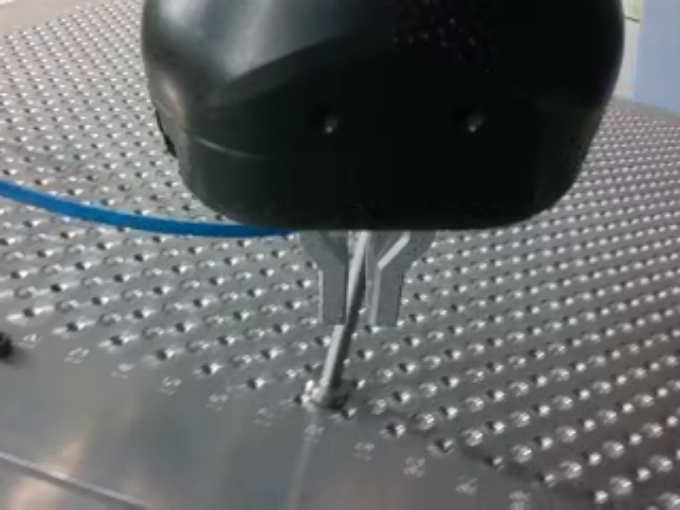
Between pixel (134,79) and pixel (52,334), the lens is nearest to pixel (52,334).
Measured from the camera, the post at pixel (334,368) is 26.0 cm away.
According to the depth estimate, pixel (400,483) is 24.0 cm from the camera.
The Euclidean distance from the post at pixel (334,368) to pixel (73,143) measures 25.3 cm.
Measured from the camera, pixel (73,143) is 40.8 cm away.
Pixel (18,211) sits 33.6 cm from the camera.
